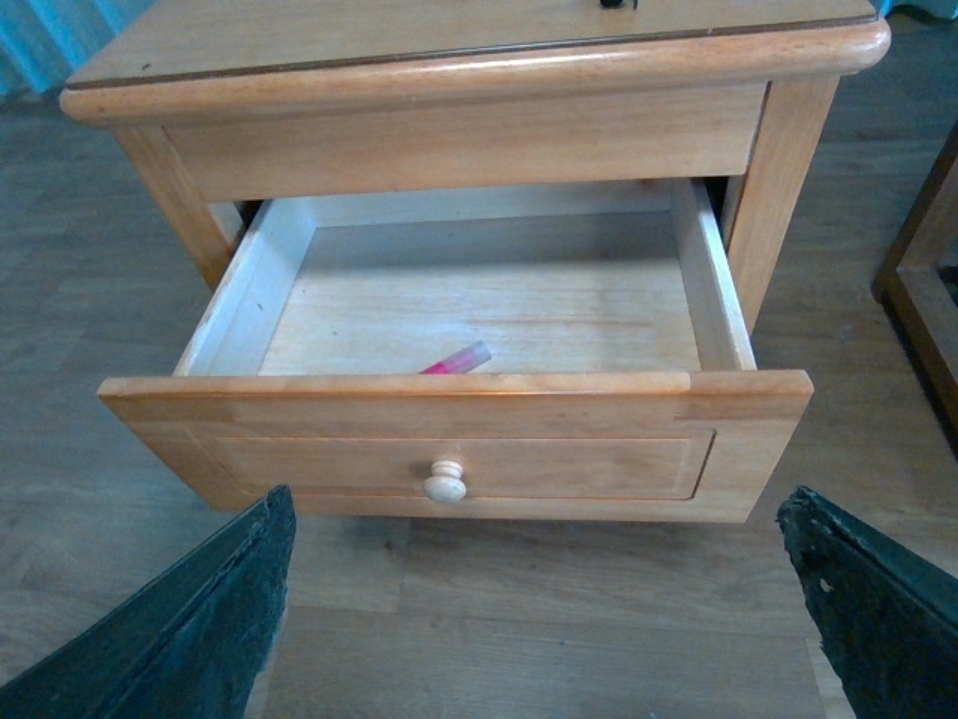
The lateral correction needed for the open top drawer located at (343, 309) is to the left.
For the pink marker located at (457, 360) versus the round knob located at (443, 481), the item nearer the tool tip is the round knob.
Depth-wise, along the approach, the open top drawer located at (343, 309) lies in front of the fingers by 0.387 metres.
